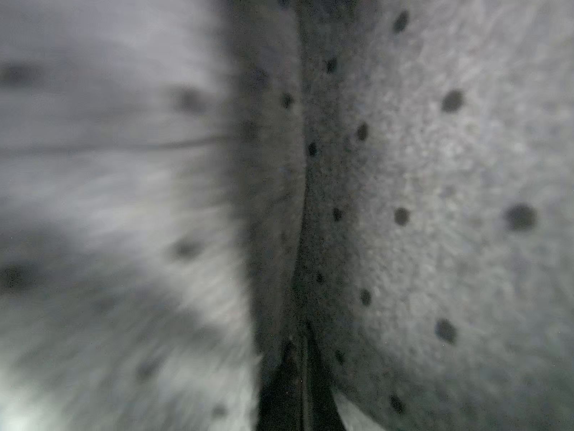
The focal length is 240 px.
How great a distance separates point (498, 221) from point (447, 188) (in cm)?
1.2

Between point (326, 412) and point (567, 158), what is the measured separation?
0.072 metres

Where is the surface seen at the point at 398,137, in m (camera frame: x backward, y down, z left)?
(-0.061, -0.019, -0.029)

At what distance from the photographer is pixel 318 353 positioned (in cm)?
8.4

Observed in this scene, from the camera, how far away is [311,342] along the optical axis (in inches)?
3.43

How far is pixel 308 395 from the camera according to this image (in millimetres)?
65

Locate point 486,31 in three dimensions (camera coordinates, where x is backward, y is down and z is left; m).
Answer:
(-0.046, -0.035, -0.040)

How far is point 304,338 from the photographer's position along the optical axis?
90 mm

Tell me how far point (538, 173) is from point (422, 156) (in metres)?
0.021

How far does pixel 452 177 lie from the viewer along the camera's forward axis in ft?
0.174

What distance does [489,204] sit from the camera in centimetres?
4.9

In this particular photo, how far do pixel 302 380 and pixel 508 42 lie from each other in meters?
0.091

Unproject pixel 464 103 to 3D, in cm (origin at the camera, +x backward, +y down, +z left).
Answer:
(-5.0, -2.2, -3.9)

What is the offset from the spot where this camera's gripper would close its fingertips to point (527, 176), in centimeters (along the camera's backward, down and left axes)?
(5.0, -5.8, -4.1)

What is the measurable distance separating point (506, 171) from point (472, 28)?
1.12 inches

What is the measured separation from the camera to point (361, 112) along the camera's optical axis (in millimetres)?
68

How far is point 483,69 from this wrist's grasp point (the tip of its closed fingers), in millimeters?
98

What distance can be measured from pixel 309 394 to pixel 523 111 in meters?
0.079

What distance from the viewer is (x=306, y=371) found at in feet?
0.244

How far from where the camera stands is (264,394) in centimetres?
7.4
